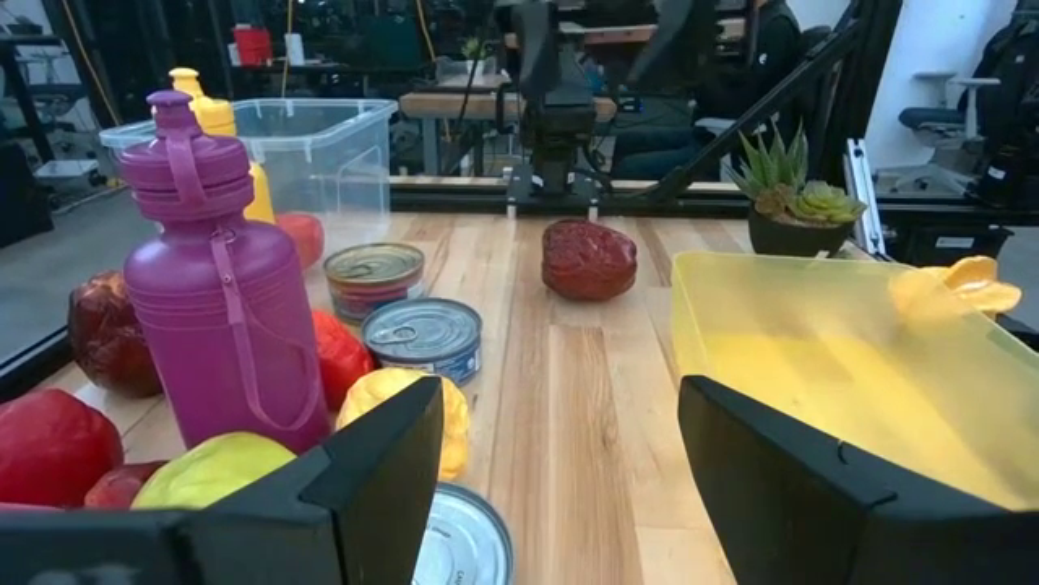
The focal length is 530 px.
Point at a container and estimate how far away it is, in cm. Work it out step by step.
Location: (419, 333)
Edge pixels: (366, 321), (480, 348)
Size in the image = sqrt((480 - 366)^2 + (348 - 321)^2) = 117 px
True size ≈ 8.6 cm
Depth = focal length * true size / size in the image = 530 * 8.6 / 117 = 39.0 cm
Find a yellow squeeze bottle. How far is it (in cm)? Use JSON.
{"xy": [215, 112], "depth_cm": 35.3}
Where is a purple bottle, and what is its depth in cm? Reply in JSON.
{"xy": [215, 277], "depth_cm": 21.4}
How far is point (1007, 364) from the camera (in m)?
0.309
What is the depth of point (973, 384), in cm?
33.3
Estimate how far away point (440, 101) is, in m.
1.981
